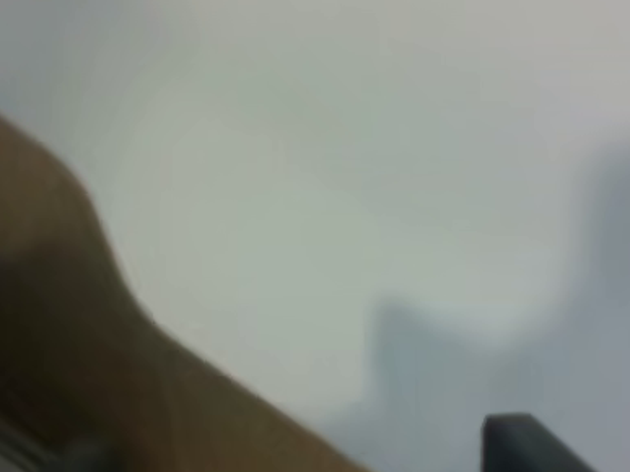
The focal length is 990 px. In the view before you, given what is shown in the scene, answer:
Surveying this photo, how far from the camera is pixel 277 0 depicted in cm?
32.2

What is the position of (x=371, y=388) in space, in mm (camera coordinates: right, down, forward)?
(18, 48, 313)

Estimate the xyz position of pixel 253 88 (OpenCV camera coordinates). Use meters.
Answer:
(-0.020, -0.048, 0.318)

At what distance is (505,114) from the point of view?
324 millimetres

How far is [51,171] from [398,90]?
0.375 feet

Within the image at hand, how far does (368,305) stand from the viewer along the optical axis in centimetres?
31.5

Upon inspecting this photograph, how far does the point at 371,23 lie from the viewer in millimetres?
323

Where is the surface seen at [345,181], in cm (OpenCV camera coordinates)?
(1.0, -1.8, 31.9)

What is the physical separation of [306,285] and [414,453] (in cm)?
6.2

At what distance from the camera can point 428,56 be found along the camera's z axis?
324 millimetres

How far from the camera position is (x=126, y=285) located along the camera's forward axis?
310mm

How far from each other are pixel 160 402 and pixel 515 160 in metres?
0.136

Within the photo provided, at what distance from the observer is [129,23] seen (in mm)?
319

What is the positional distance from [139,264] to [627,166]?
15.8cm

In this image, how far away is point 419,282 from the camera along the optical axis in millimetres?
317

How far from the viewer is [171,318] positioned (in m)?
0.310

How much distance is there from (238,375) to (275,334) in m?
0.017

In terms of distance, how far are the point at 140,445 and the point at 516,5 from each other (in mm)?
184
